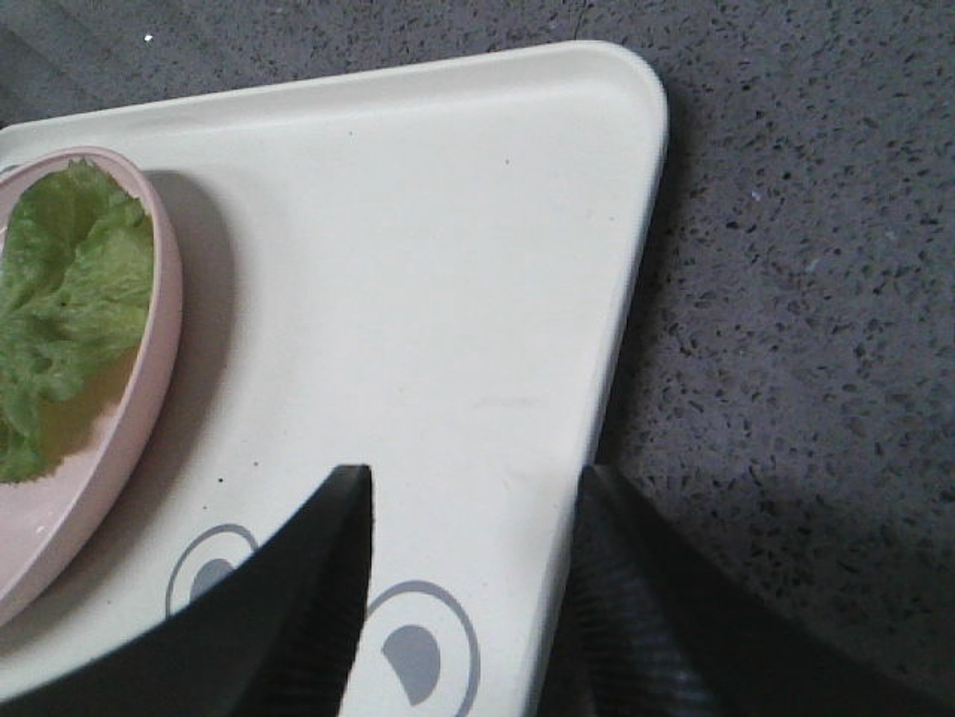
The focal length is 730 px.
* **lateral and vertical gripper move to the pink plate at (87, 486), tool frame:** left 11.0 cm, down 4.3 cm
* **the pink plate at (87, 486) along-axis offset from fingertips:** 8.1 cm
